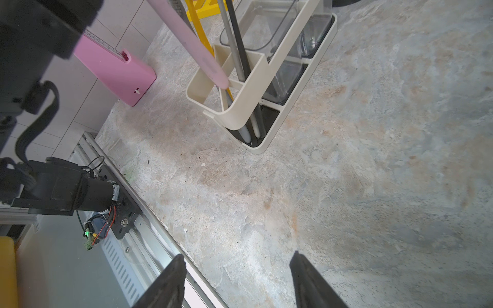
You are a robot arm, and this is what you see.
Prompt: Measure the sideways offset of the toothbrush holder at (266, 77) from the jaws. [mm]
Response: Right by 29 millimetres

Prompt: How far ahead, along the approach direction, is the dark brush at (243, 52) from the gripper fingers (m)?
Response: ~0.149 metres

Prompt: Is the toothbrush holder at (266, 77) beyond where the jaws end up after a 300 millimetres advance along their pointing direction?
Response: No

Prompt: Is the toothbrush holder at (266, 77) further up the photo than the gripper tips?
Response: Yes

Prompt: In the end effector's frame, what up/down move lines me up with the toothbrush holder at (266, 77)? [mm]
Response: Up by 82 millimetres

